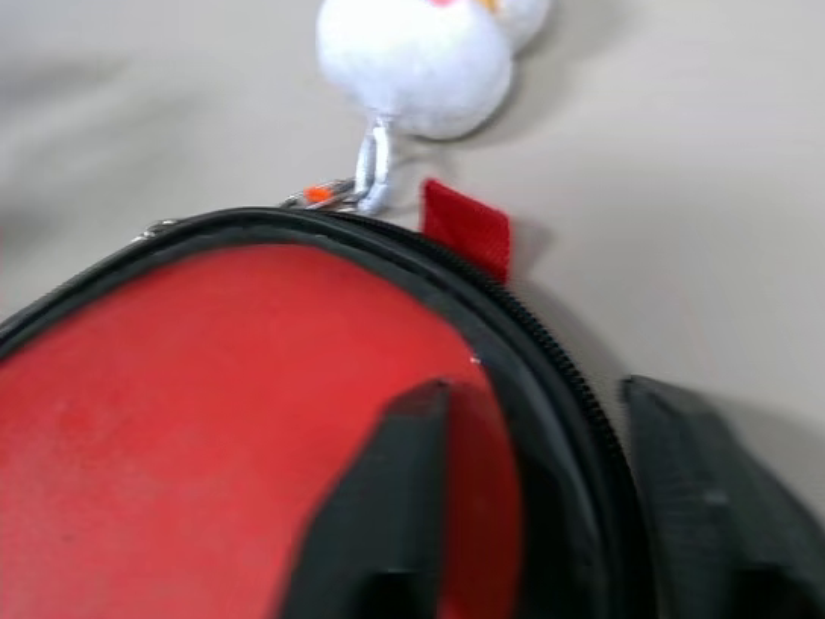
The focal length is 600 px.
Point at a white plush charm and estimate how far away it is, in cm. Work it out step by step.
Position in the image: (419, 52)
Edges: (320, 61), (511, 61)
Size in pixels = 511 - 320 = 191 px
Actual size ≈ 4.7 cm
Depth = focal length × actual size / size in pixels = 600 × 4.7 / 191 = 14.8 cm
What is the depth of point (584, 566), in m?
0.085
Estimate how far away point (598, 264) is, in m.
0.128
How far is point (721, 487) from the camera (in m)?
0.070
